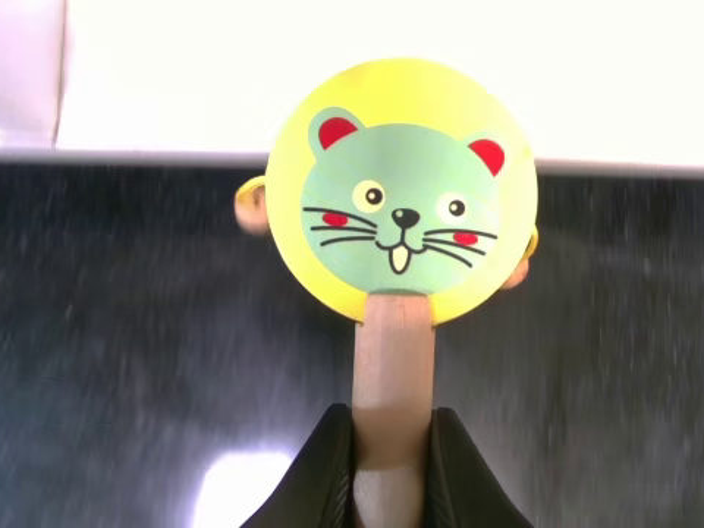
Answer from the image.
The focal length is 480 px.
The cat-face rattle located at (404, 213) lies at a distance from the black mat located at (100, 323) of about 182 millimeters.
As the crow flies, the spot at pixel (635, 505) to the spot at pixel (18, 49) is 292 millimeters.
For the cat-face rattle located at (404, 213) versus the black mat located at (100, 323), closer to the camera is the cat-face rattle.
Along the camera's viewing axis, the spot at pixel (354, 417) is 86 millimeters out.
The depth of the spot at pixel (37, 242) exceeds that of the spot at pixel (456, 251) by 136 millimeters.
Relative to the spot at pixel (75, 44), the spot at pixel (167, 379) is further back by 81 millimeters.
